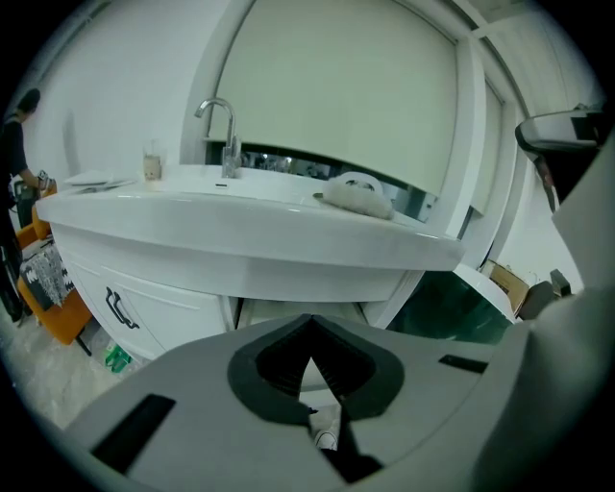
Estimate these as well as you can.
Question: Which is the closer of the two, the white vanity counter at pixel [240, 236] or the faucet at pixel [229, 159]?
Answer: the white vanity counter

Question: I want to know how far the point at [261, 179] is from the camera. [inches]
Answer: 18.1 inches

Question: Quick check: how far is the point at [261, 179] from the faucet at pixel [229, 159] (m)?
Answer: 0.125 metres

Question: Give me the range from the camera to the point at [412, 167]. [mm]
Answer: 694 millimetres

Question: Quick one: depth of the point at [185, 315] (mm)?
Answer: 198 millimetres

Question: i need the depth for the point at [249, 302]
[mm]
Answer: 278 millimetres

